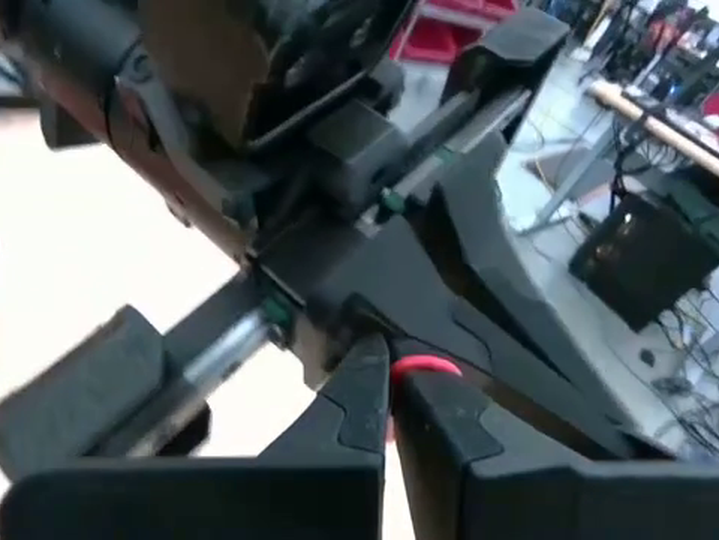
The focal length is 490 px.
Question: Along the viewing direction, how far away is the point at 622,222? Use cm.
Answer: 230 cm

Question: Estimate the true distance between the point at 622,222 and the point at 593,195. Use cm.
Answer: 90 cm

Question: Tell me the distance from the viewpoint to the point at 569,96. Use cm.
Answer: 473 cm

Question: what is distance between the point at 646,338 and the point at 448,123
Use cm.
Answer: 252 cm

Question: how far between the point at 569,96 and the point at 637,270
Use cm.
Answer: 305 cm

